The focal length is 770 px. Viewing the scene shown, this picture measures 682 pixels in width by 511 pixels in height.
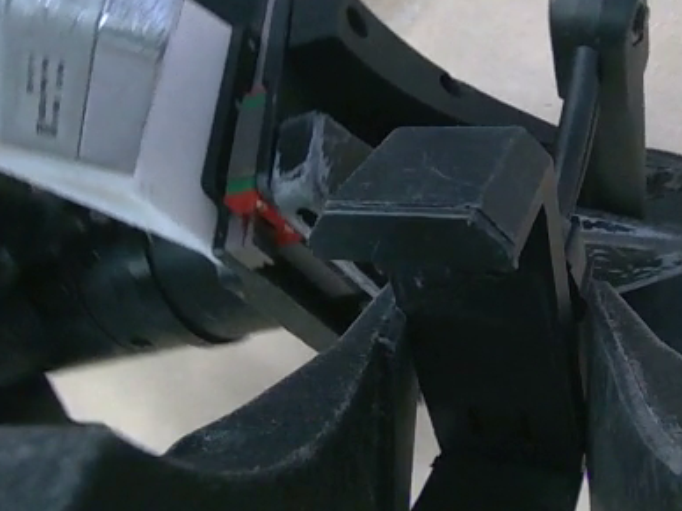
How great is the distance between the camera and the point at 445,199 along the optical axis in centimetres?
9.7

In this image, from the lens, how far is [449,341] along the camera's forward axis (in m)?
0.120

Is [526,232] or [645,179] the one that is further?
[645,179]

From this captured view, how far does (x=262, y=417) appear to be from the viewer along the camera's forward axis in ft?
0.287

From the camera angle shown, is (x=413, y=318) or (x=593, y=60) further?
(x=593, y=60)

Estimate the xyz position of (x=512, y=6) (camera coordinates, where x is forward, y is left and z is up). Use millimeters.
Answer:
(331, -76, 112)

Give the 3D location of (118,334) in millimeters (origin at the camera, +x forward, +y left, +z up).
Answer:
(225, 58, -21)

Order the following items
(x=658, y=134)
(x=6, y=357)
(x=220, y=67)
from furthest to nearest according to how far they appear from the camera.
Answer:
(x=658, y=134) > (x=6, y=357) > (x=220, y=67)

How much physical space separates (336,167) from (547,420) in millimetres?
69

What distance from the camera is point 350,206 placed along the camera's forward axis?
105mm

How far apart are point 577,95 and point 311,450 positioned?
10.5 cm

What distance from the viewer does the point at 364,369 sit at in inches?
3.92

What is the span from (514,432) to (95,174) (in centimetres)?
8.4

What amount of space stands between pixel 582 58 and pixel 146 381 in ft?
0.954

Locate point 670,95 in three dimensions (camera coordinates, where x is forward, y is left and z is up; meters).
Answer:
(0.283, -0.131, 0.064)

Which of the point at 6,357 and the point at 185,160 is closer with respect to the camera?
the point at 185,160

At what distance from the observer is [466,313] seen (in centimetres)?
11.6

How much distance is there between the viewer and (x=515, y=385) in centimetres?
12.0

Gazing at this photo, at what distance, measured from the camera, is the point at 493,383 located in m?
0.122

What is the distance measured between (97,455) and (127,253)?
17.4 centimetres

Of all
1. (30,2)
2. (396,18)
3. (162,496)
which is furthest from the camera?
(396,18)

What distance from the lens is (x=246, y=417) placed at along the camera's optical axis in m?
0.089

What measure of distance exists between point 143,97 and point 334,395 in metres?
0.064
